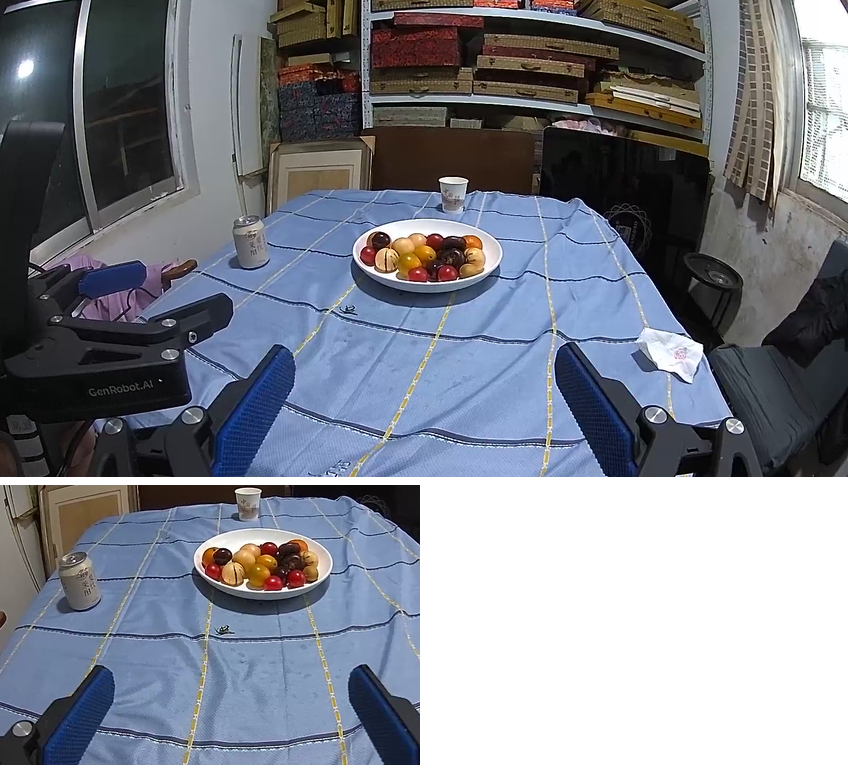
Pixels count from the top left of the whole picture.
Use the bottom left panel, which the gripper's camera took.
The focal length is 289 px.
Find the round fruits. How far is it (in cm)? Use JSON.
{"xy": [259, 570], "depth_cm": 47.9}
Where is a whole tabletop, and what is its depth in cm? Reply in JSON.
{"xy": [235, 701], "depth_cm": 31.0}
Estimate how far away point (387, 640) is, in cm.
37.2
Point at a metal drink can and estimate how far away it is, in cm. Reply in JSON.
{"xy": [79, 582], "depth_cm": 43.9}
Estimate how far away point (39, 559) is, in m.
1.558
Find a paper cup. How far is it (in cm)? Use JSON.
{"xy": [247, 504], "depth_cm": 75.5}
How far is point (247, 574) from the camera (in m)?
0.504
